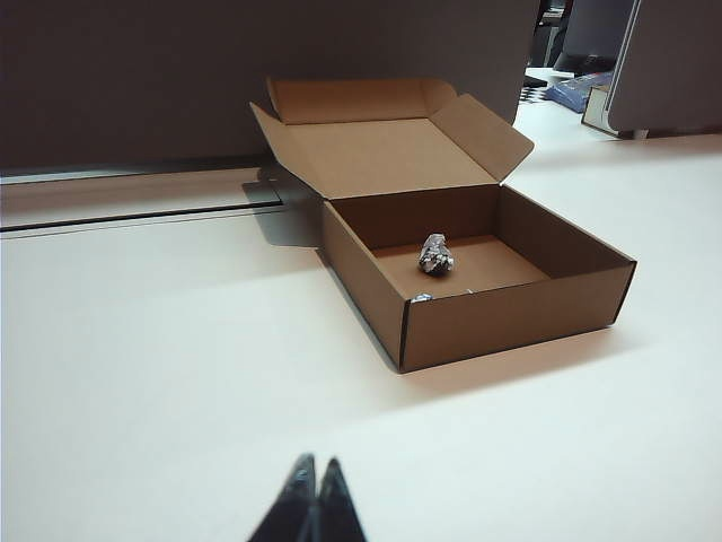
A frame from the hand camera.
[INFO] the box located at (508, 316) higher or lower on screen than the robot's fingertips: higher
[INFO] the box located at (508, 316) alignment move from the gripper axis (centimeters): 11.0 right, then 13.7 down
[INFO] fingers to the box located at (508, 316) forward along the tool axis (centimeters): 25.7
